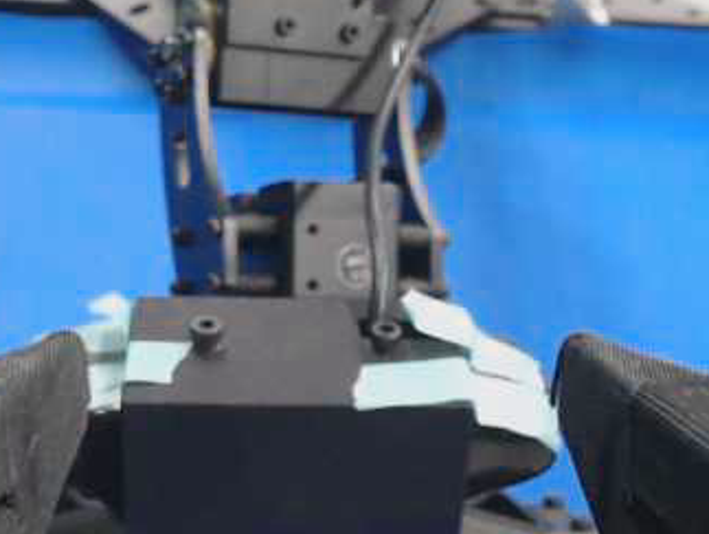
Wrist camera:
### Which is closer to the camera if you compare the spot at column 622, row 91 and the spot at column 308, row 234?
The spot at column 308, row 234

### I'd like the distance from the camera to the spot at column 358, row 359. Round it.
Approx. 9 inches

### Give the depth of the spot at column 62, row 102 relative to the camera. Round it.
Approx. 23 inches

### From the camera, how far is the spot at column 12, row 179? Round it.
Approx. 22 inches

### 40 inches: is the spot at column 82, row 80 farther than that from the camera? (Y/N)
N

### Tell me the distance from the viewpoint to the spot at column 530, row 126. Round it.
Approx. 24 inches

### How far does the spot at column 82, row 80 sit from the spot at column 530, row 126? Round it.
Approx. 8 inches

